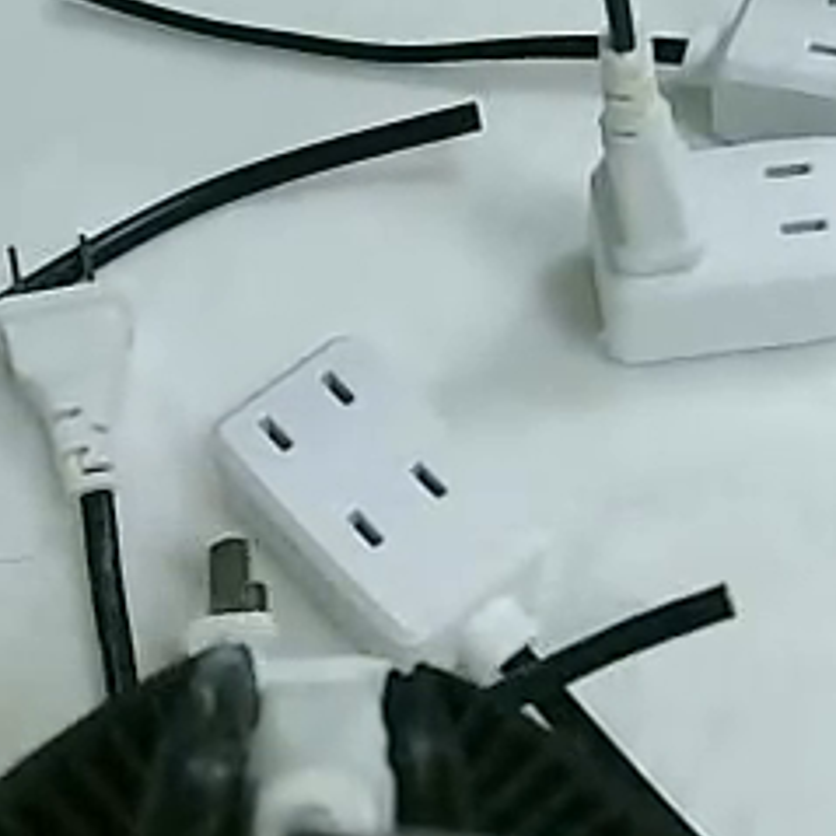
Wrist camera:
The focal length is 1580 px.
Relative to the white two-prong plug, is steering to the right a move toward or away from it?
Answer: away from
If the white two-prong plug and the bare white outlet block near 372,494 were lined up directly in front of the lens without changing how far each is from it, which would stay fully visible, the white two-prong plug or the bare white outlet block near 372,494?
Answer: the white two-prong plug
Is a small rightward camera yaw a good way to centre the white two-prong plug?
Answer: no
